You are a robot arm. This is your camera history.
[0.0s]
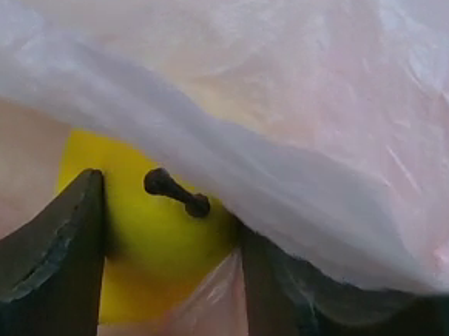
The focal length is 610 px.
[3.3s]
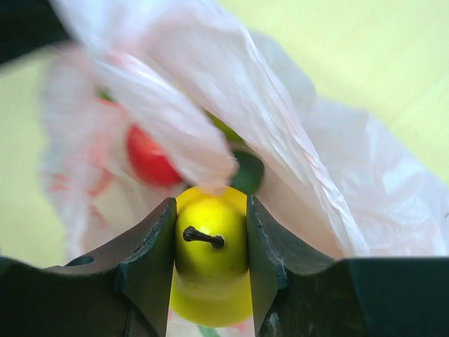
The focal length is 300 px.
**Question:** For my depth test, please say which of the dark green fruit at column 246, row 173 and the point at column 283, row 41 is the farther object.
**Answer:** The point at column 283, row 41

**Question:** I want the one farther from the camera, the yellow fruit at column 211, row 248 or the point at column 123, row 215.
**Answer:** The point at column 123, row 215

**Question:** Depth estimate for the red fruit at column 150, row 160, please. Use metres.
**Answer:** Around 0.274m

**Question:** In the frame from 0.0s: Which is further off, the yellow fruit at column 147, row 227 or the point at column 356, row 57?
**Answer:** The point at column 356, row 57

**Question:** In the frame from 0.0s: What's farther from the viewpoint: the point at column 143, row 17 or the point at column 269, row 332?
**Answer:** The point at column 143, row 17

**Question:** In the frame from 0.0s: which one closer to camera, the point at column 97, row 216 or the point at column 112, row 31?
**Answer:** The point at column 97, row 216

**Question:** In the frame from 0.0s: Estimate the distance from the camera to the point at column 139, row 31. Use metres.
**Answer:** Around 0.224m

